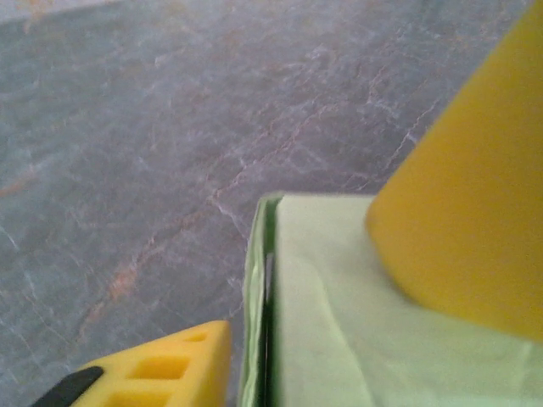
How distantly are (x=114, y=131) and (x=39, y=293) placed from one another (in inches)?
4.64

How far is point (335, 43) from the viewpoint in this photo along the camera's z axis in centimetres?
31.1

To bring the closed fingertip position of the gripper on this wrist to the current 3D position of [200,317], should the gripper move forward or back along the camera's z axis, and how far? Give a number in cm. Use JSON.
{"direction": "forward", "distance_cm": 5.3}

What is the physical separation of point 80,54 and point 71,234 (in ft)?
0.659

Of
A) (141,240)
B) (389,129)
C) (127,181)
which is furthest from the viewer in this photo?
(389,129)

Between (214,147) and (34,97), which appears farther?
(34,97)

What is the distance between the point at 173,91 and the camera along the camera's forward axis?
0.845 feet

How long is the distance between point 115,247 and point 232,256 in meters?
0.060

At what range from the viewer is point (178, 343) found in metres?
0.074

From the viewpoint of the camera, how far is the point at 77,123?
231 mm

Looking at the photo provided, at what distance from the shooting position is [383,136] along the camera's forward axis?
226 millimetres

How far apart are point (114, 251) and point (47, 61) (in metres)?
0.219

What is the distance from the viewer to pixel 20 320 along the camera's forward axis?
0.144m

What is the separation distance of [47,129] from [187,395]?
0.770ft

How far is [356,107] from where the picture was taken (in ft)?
0.812

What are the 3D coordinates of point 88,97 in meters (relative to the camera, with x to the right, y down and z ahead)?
(-0.136, -0.081, 0.251)

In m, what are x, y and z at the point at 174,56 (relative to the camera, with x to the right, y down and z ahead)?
(-0.082, -0.130, 0.292)

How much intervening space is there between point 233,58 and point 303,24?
9.8cm

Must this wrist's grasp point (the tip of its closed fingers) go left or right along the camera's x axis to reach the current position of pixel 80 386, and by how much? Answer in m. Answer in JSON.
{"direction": "left", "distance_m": 0.035}

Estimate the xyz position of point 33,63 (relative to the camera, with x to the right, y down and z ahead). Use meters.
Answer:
(-0.199, -0.120, 0.282)

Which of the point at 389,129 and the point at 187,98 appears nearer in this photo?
the point at 389,129

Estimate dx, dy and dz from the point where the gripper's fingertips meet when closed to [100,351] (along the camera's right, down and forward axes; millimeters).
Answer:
(-70, 26, 43)

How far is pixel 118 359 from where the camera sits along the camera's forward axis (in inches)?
2.69

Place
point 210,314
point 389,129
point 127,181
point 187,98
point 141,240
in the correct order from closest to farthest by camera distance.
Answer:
point 210,314 → point 141,240 → point 127,181 → point 389,129 → point 187,98

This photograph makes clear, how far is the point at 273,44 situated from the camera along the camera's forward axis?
0.308 metres

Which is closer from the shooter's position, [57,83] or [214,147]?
[214,147]

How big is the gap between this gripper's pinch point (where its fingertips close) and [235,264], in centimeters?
7.2
